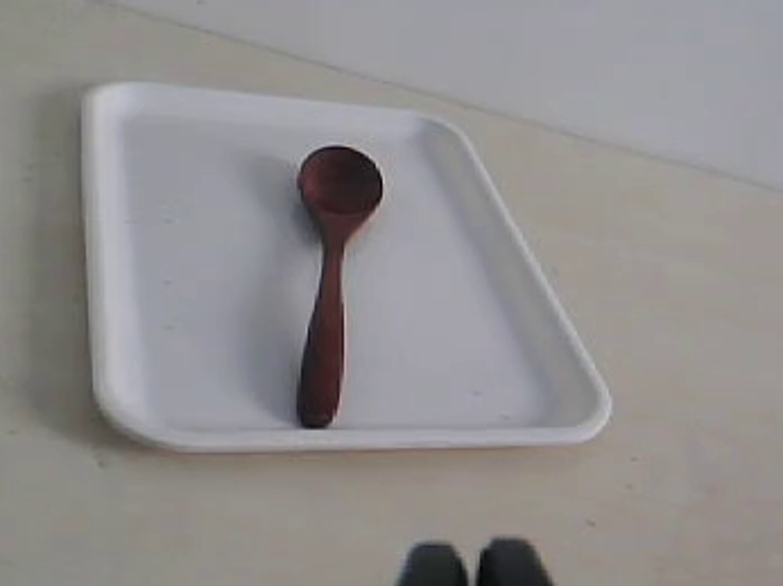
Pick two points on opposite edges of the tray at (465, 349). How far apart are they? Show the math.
Actual size ≈ 19.8 cm
Edge pixels: (89, 268), (537, 268)
Size in the image = 537 − 89 = 448 px
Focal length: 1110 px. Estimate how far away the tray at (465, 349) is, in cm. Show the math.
Depth = focal length × actual size / size in the image = 1110 × 19.8 / 448 = 49.1 cm
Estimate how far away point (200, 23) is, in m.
0.66
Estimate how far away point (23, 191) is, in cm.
48.0
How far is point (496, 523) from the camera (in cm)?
39.3
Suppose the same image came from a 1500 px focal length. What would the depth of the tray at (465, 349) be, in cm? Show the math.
Depth = focal length × actual size / size in the image = 1500 × 19.8 / 448 = 66.3 cm
